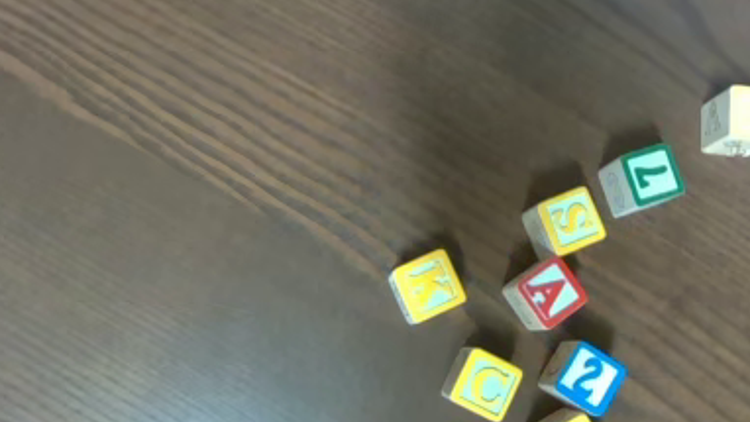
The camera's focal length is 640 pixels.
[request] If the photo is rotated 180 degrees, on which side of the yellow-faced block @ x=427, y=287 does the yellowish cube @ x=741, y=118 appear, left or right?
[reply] left
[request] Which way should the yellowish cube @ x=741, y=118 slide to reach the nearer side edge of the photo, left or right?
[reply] right
